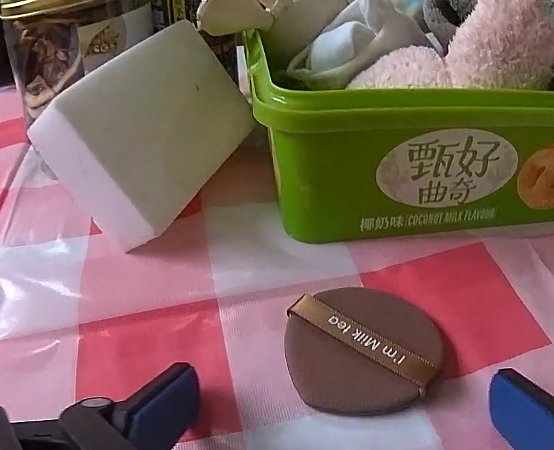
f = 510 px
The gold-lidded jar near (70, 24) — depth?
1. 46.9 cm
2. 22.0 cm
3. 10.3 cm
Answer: 2.
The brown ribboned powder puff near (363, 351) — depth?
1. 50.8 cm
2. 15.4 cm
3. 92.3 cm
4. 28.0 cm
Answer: 2.
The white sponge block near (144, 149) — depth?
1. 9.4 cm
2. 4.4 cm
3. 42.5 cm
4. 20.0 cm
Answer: 4.
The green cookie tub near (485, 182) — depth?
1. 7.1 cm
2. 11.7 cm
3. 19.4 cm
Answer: 3.
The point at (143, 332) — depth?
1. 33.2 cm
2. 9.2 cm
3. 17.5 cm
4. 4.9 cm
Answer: 3.
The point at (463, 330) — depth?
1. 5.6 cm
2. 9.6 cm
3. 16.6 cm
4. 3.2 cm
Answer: 3.
